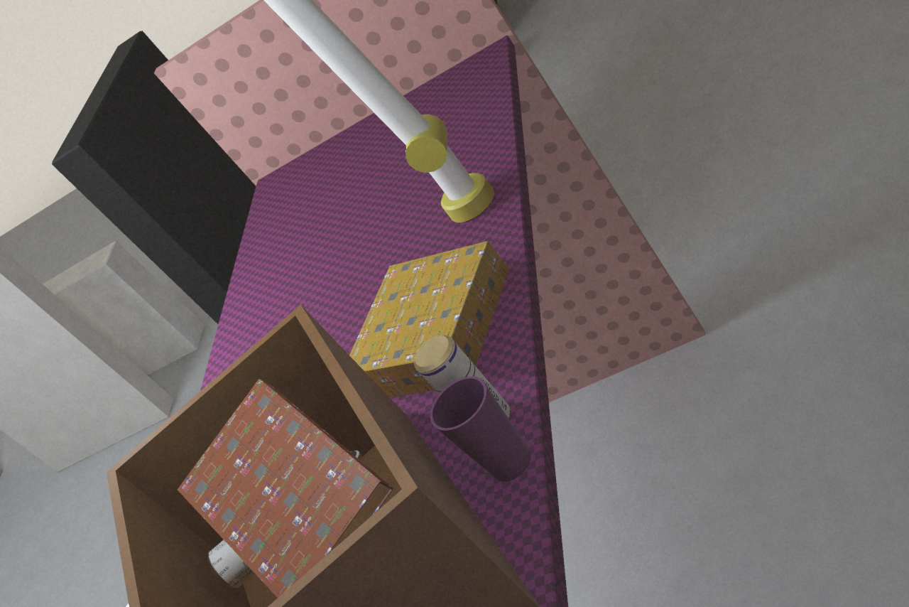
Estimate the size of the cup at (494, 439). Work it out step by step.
True size ≈ 12.7 cm
Edge pixels: (444, 389), (525, 470)
Size in pixels = √((525 - 444)² + (470 - 389)²) = 115 px
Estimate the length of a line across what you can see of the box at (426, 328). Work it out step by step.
True size ≈ 22.3 cm
Edge pixels: (396, 395), (463, 247)
Size in pixels = √((463 - 396)² + (395 - 247)²) = 162 px
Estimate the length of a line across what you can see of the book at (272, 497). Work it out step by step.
True size ≈ 14.7 cm
Edge pixels: (231, 547), (327, 433)
Size in pixels = √((327 - 231)² + (547 - 433)²) = 149 px
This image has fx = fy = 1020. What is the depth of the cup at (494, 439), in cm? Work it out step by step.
Distance = focal length × true size / size in pixels = 1020 × 12.7 / 115 = 112.6 cm
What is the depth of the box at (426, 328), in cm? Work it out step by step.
Distance = focal length × true size / size in pixels = 1020 × 22.3 / 162 = 140.4 cm
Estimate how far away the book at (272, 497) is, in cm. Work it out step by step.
Distance = focal length × true size / size in pixels = 1020 × 14.7 / 149 = 100.6 cm
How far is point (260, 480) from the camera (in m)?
1.029
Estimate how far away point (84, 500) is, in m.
3.591
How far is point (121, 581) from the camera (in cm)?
311.9
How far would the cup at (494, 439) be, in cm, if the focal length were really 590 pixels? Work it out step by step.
Distance = focal length × true size / size in pixels = 590 × 12.7 / 115 = 65.2 cm
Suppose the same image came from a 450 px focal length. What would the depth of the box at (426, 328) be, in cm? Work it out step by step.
Distance = focal length × true size / size in pixels = 450 × 22.3 / 162 = 61.9 cm
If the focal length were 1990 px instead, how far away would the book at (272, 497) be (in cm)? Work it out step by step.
Distance = focal length × true size / size in pixels = 1990 × 14.7 / 149 = 196.3 cm
